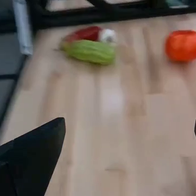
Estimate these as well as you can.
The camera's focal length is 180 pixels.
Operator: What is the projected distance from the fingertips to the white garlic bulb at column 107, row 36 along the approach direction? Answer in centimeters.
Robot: 34.9 cm
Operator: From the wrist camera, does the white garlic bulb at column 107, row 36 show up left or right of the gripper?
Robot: left
